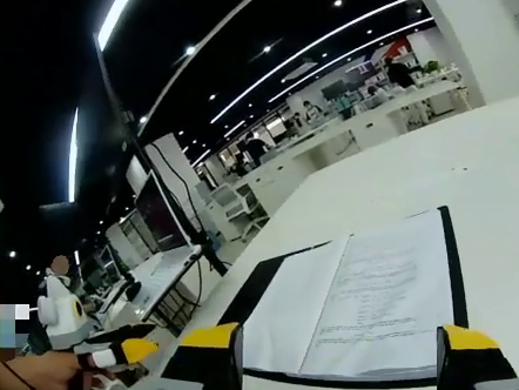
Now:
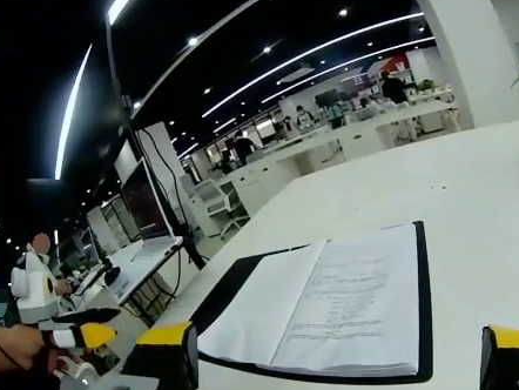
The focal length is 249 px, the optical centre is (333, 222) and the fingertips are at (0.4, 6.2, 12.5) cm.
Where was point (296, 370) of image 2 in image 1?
[327, 377]
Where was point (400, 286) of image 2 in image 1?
[431, 278]
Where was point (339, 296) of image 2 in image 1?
[368, 294]
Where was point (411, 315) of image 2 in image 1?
[445, 310]
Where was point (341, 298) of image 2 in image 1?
[370, 296]
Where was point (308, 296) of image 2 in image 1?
[335, 296]
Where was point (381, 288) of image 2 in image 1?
[411, 282]
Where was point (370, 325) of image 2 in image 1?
[402, 324]
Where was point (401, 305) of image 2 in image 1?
[433, 299]
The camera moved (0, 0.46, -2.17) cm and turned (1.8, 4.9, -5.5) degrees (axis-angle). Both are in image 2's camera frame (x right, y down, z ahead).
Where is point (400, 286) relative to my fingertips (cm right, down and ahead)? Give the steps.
Match in image 1: (431, 278)
Lens distortion: small
Corrected for the turn = (431, 278) rotated by (-1.8, -4.9, 5.5) degrees = (402, 293)
Disparity in y = 293 − 286 = 7 px, too small to triangulate
Estimated depth ≈ 32.5 cm
Right of the camera ≈ 9.2 cm
Down from the camera ≈ 8.7 cm
From the fingertips = (right, down, depth) − fingertips = (9.2, 8.7, 32.5) − (0.4, 6.2, 12.5) = (8.8, 2.5, 20.0) cm
Would the fingertips close on that exact spot? no
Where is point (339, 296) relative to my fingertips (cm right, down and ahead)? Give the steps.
Match in image 1: (368, 294)
Lens distortion: small
Corrected for the turn = (368, 294) rotated by (-1.8, -4.9, 5.5) degrees = (339, 304)
Disparity in y = 304 − 296 = 8 px, too small to triangulate
Estimated depth ≈ 35.4 cm
Right of the camera ≈ 0.9 cm
Down from the camera ≈ 10.9 cm
From the fingertips = (right, down, depth) − fingertips = (0.9, 10.9, 35.4) − (0.4, 6.2, 12.5) = (0.5, 4.7, 22.9) cm
Would the fingertips close on that exact spot? no
